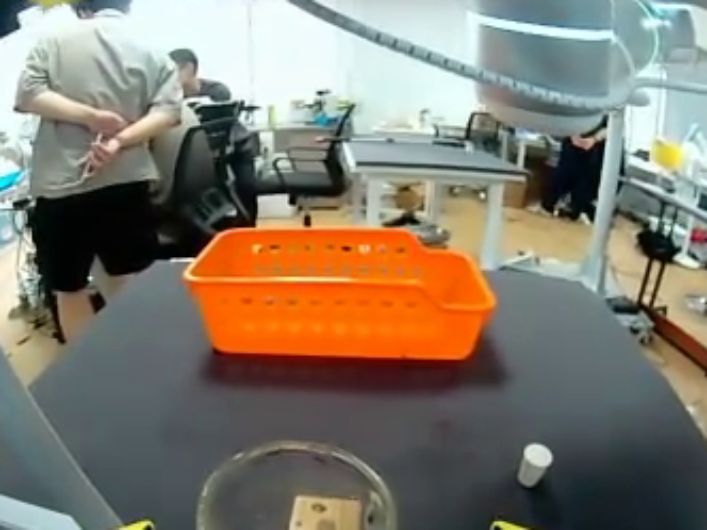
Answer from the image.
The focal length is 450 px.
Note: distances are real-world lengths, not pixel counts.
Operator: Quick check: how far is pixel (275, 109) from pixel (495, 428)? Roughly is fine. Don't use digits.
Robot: four hundred seven centimetres
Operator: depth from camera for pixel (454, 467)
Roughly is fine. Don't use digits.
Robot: thirty-one centimetres
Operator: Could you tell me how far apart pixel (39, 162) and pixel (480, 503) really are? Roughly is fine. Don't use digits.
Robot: one hundred forty-eight centimetres
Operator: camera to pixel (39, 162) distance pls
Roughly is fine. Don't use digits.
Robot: one hundred sixteen centimetres
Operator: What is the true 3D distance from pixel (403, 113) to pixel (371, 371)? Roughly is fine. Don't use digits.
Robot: four hundred eighty-eight centimetres
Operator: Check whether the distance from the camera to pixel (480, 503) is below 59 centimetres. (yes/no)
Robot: yes
